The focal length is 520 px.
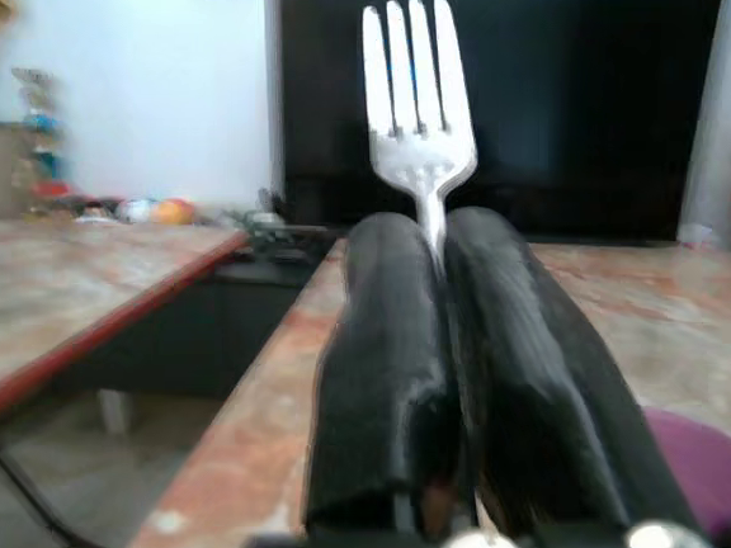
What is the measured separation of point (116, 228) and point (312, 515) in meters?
1.170

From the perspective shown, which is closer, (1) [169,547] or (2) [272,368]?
(1) [169,547]

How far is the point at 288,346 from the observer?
568 millimetres

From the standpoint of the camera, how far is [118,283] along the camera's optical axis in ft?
2.522

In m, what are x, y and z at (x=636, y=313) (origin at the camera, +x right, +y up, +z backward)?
(0.356, -0.052, -0.668)

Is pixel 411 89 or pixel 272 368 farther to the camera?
pixel 272 368

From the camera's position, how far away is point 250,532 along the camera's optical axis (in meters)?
0.318

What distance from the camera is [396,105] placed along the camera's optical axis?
0.393 feet

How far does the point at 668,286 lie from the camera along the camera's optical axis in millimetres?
792

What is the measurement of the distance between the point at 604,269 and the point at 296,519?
0.727 meters

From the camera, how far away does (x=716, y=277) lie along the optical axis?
84.7cm

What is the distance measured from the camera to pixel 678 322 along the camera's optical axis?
0.642m

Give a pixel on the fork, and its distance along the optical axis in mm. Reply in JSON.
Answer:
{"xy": [415, 99], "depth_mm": 121}

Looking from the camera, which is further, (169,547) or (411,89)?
(169,547)

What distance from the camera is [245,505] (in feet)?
1.116

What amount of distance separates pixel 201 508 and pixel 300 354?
22.3 cm

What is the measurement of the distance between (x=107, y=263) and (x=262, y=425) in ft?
1.895

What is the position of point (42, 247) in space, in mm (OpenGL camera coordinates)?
(-589, 48, -944)
